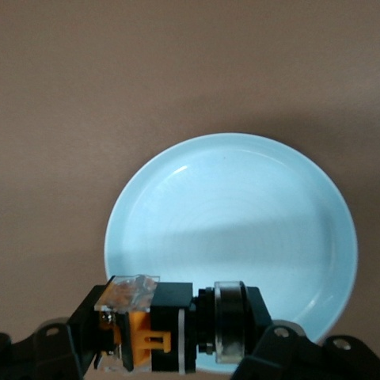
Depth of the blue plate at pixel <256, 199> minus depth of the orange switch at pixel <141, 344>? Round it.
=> roughly 0.11m
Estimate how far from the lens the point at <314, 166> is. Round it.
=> roughly 0.21m
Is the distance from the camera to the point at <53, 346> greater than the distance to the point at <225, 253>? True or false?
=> false
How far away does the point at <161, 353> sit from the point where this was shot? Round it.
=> roughly 0.12m
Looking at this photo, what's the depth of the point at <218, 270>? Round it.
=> roughly 0.24m
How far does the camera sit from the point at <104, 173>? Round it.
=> roughly 0.24m
